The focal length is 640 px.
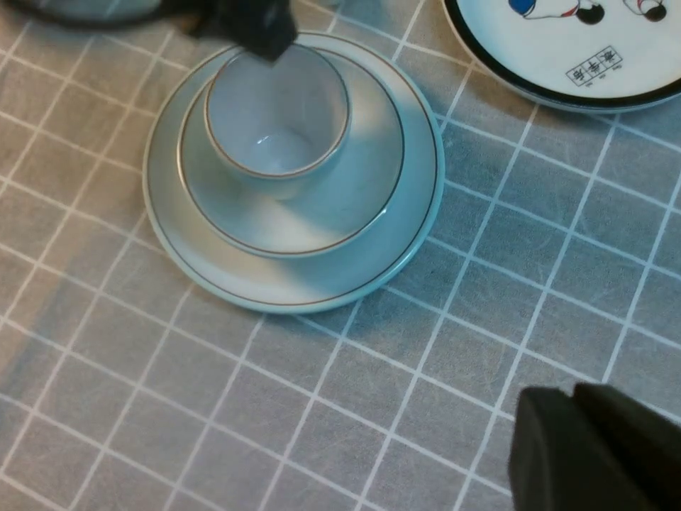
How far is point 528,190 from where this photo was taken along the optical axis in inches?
16.02

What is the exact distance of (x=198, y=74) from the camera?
0.41m

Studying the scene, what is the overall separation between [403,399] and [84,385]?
0.19 meters

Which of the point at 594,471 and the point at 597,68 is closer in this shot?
the point at 594,471

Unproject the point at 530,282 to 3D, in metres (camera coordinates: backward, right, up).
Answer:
(-0.391, 0.115, -0.017)

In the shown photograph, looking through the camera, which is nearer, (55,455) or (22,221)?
(55,455)

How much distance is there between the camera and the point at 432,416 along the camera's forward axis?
14.62 inches

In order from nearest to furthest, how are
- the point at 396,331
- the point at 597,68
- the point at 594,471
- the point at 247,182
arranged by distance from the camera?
the point at 594,471, the point at 247,182, the point at 396,331, the point at 597,68

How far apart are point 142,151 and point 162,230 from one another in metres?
0.07

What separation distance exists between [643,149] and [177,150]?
288 millimetres

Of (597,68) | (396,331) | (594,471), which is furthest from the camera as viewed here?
(597,68)

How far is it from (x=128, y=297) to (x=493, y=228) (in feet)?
0.75

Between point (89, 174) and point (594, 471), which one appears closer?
point (594, 471)

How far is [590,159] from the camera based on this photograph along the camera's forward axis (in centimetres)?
41.1

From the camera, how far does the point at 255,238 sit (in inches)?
14.00

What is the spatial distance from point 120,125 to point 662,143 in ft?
1.14

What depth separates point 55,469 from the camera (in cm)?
36.9

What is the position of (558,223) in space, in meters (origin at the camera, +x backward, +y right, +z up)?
(-0.401, 0.134, 0.020)

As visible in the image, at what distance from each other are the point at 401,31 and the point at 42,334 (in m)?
0.30

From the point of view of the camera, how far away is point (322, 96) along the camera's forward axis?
0.36 metres

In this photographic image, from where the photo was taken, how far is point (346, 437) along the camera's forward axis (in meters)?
0.37

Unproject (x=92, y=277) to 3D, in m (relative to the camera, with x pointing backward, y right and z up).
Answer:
(-0.399, -0.154, -0.014)

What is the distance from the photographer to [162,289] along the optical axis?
0.40 metres
